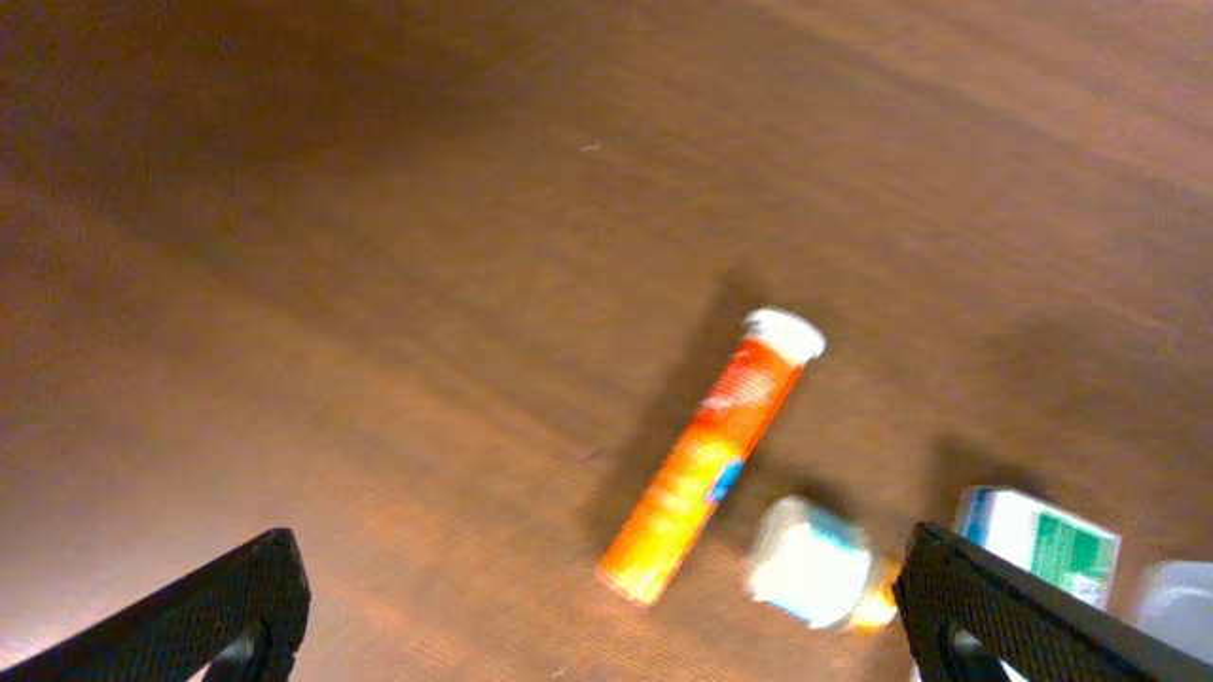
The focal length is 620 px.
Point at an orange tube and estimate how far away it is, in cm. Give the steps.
Location: (785, 341)
Endpoints: (616, 588), (797, 316)
Span in pixels = √((797 - 616)² + (588 - 316)²) = 327 px
True span ≈ 14.1 cm
Depth = focal length × true span / span in pixels = 620 × 14.1 / 327 = 26.7 cm
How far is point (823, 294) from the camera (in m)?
0.314
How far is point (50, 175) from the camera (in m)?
0.324
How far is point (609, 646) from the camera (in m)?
0.269
